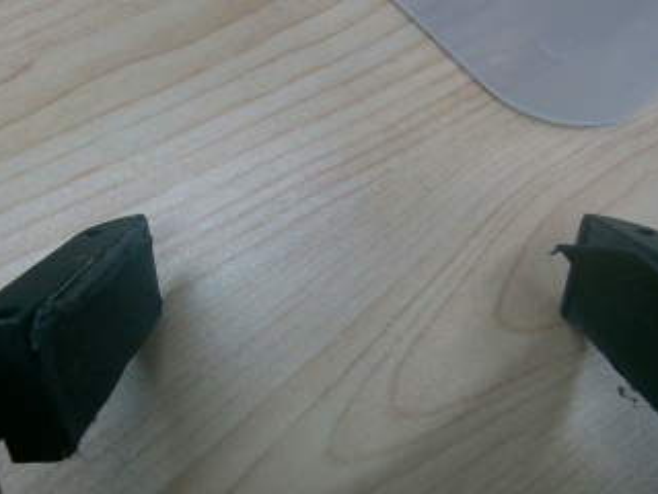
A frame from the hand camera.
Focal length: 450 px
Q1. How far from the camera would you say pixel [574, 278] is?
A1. Approx. 3.4 in

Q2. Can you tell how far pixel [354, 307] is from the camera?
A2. Approx. 3.9 in

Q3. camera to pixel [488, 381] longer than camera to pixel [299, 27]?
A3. No

